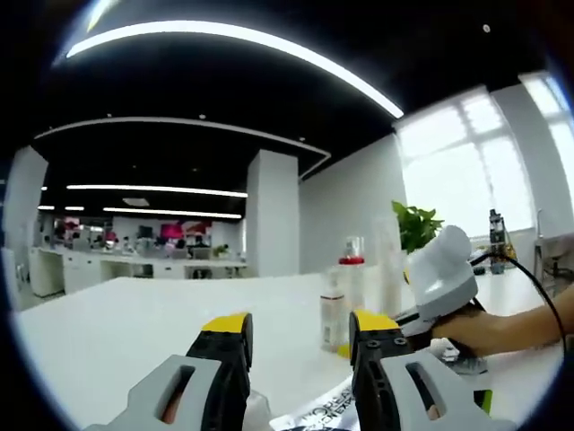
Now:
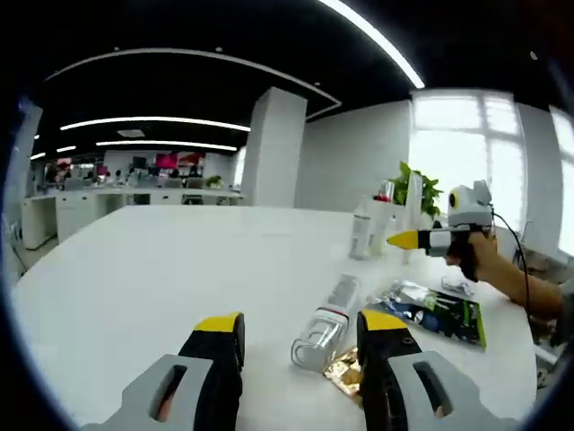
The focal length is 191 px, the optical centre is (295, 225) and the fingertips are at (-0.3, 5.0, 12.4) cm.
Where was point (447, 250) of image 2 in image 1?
[424, 331]
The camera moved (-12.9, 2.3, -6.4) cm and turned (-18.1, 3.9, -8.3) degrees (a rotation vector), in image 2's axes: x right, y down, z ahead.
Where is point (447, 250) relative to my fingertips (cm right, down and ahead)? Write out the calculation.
Match in image 1: (424, 331)
Lens distortion: too large to triangulate
Depth by eye ≈ 20.2 cm
Right of the camera ≈ 21.0 cm
Down from the camera ≈ 3.4 cm
From the fingertips = (right, down, depth) - fingertips = (21.0, 3.4, 20.2) - (-0.3, 5.0, 12.4) = (21.3, -1.6, 7.8) cm
Between the fingers? no
